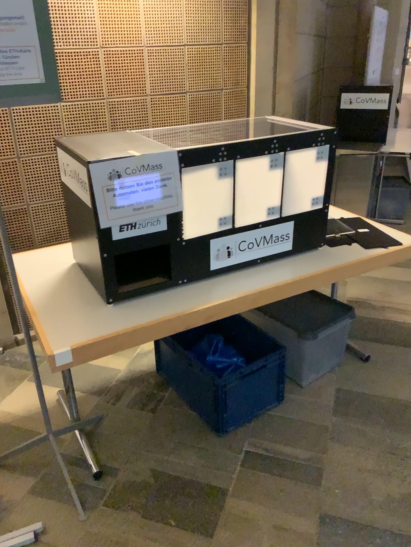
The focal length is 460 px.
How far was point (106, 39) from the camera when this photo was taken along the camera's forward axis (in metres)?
2.38

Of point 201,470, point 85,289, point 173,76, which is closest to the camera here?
point 85,289

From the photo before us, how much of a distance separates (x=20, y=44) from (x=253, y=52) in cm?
185

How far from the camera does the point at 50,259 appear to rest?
1.99 meters

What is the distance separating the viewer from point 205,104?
2813 mm

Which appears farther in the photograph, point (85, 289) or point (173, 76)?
point (173, 76)

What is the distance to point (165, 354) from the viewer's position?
234 cm

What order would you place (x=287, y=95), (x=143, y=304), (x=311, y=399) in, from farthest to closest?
1. (x=287, y=95)
2. (x=311, y=399)
3. (x=143, y=304)

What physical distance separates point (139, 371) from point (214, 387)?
0.63 metres

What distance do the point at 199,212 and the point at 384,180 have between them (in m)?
3.37

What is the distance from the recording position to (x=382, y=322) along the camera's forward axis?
111 inches

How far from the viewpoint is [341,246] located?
2081 millimetres

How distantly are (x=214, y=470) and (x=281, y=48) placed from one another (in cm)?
253

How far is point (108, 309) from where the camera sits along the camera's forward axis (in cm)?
162

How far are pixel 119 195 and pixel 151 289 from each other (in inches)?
15.9

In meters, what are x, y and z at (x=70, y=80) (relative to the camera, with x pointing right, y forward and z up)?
(-0.70, 2.37, 1.00)

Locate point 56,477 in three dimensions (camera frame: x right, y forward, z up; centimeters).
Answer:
(-60, 185, -82)

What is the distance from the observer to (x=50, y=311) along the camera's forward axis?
1.61m

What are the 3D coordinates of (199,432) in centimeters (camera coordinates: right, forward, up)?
(-3, 208, -72)

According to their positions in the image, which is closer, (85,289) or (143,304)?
(143,304)

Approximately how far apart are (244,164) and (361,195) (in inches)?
106

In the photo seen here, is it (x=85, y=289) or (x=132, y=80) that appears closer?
(x=85, y=289)

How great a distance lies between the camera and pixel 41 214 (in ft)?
8.30
